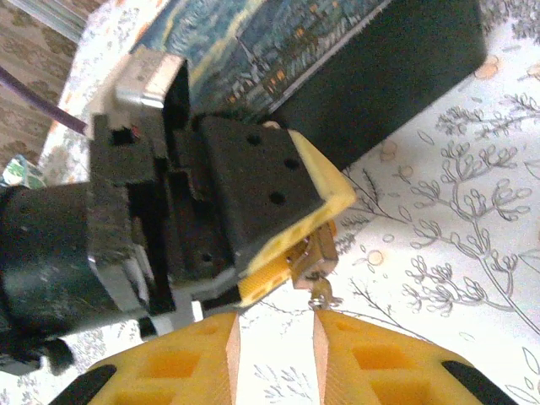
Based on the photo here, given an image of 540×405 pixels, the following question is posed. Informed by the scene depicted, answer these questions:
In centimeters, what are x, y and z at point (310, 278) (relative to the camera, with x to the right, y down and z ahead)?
(1.7, 3.3, 14.5)

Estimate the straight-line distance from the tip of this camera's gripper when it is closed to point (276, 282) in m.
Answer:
0.063

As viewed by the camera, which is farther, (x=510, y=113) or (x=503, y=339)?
(x=510, y=113)

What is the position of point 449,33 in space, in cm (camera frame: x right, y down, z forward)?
(8.6, -8.2, 15.8)

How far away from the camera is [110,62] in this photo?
1.781 ft

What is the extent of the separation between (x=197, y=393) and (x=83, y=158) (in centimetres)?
53.3

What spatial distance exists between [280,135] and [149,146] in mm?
52

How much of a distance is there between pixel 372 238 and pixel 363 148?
0.186ft

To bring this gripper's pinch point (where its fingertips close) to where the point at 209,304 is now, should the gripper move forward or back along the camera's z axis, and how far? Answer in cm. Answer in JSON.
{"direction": "forward", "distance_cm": 4.5}

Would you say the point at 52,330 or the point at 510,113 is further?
the point at 510,113

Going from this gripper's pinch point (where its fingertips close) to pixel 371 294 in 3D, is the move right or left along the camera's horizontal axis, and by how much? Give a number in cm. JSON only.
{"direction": "right", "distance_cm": 5.6}

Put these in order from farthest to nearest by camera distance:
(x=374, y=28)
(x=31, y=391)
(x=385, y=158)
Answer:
(x=31, y=391)
(x=385, y=158)
(x=374, y=28)

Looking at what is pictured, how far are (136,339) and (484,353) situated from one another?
27.8cm

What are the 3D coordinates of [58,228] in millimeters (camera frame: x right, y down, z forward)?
(-67, 8, 103)

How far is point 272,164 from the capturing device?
0.120 meters

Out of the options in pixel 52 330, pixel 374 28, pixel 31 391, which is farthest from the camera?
pixel 31 391

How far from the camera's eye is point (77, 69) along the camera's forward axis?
645 mm

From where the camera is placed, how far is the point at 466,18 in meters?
0.155

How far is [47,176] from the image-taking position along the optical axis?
0.571 metres

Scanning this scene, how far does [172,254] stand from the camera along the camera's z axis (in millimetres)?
97

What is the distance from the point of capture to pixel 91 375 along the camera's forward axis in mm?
62

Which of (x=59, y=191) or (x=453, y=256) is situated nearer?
(x=59, y=191)

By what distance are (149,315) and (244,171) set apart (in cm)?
5.7

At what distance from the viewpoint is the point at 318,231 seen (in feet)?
0.447

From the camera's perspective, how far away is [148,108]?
0.375 ft

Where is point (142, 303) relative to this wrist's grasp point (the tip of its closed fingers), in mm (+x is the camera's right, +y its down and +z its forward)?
(-40, -6, 4)

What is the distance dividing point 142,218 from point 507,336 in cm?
16.4
